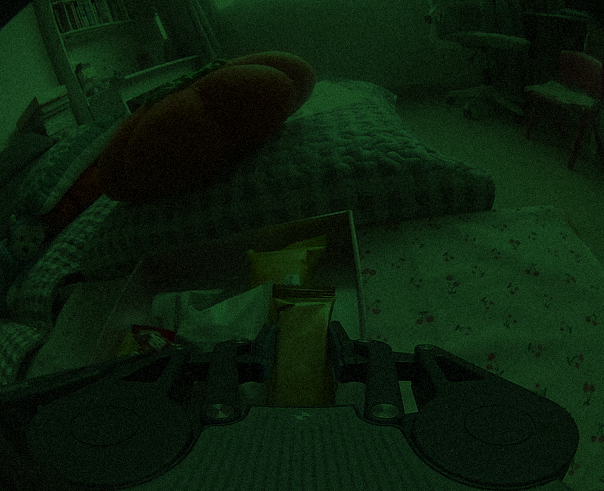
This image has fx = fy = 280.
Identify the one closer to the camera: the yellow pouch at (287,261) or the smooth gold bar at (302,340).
The smooth gold bar.
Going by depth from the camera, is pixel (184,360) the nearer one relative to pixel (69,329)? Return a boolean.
True
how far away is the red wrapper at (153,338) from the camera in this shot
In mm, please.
About 196 mm.
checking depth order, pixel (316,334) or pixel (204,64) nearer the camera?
Pixel (316,334).
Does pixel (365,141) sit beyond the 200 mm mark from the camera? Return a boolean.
True
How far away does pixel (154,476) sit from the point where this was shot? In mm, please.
About 34 mm.
